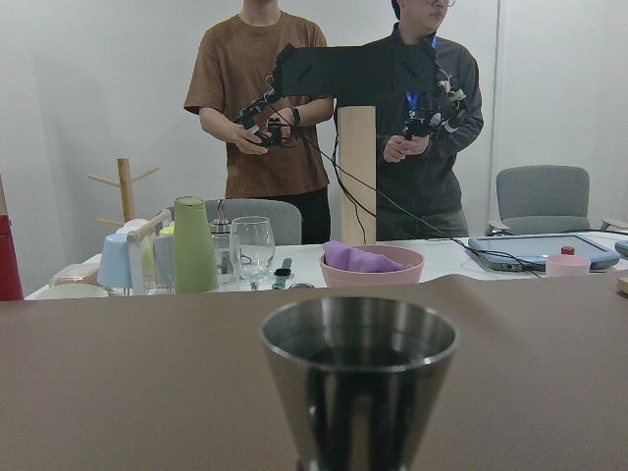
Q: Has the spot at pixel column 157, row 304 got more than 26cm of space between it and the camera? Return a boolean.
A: True
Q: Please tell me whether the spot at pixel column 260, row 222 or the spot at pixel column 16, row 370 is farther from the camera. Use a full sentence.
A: Comparing how far the spot at pixel column 260, row 222 and the spot at pixel column 16, row 370 are from the camera, the farther is the spot at pixel column 260, row 222.
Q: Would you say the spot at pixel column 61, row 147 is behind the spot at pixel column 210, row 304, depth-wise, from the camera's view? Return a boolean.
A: True
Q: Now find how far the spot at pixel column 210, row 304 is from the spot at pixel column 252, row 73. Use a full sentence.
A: The distance of the spot at pixel column 252, row 73 from the spot at pixel column 210, row 304 is about 115.1cm.
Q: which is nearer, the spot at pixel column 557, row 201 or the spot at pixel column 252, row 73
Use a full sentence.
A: Between the spot at pixel column 252, row 73 and the spot at pixel column 557, row 201, the nearer to the camera turns out to be the spot at pixel column 252, row 73.
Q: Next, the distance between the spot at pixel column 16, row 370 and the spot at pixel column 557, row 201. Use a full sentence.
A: Going straight from the spot at pixel column 16, row 370 to the spot at pixel column 557, row 201 covers 234.4cm.
